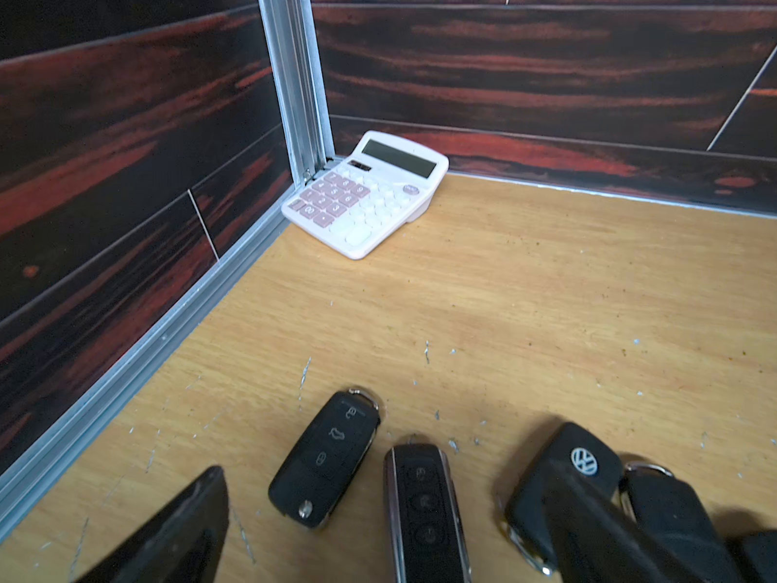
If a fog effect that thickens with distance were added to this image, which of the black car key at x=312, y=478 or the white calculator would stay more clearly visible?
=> the black car key
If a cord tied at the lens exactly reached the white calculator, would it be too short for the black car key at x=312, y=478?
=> no
